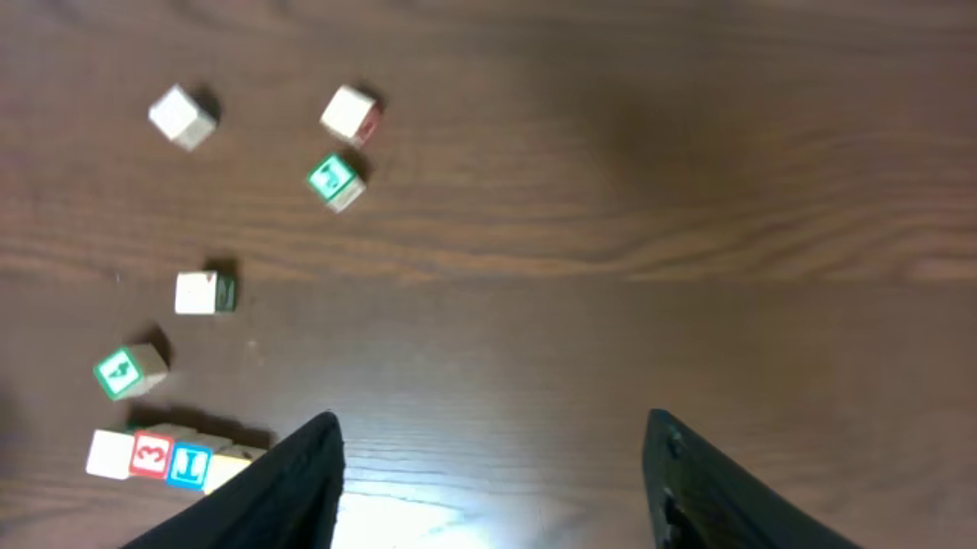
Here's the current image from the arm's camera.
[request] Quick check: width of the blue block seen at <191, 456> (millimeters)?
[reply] 27 mm
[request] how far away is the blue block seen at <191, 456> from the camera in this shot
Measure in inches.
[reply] Estimated at 14.1 in.
